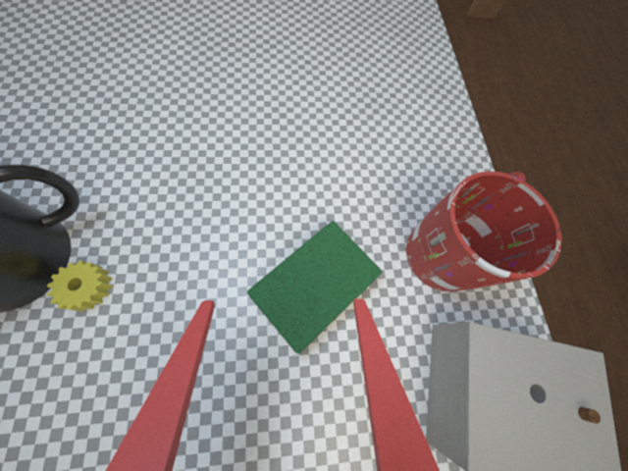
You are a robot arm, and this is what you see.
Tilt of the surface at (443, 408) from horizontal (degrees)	90
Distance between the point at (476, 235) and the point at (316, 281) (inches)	6.5
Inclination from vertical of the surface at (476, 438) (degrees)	90
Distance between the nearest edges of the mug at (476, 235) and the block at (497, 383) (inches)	1.1
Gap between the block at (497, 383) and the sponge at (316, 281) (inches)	2.6
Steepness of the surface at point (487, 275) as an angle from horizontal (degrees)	90
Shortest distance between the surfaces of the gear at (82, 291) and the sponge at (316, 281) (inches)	4.5
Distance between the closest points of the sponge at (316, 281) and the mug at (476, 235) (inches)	1.4
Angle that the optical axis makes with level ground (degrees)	69
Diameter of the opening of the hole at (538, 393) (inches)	0.5
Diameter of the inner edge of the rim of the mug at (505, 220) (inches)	2.9
